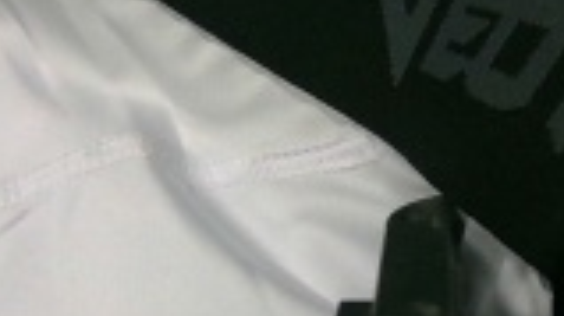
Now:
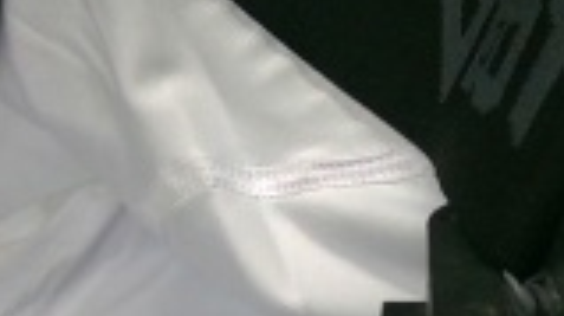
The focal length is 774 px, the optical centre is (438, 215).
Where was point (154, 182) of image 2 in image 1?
moved
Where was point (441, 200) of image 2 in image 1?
moved
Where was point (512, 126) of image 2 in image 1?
on the gripper
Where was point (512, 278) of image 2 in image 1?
on the gripper
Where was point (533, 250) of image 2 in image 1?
on the gripper
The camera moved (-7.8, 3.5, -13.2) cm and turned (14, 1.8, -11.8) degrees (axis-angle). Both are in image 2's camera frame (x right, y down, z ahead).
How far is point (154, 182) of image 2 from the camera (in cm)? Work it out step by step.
Same point in image 1: it moved, so can't triangulate
Depth ≈ 13.6 cm
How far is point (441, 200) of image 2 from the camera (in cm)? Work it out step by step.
Same point in image 1: it moved, so can't triangulate
Depth ≈ 10.9 cm
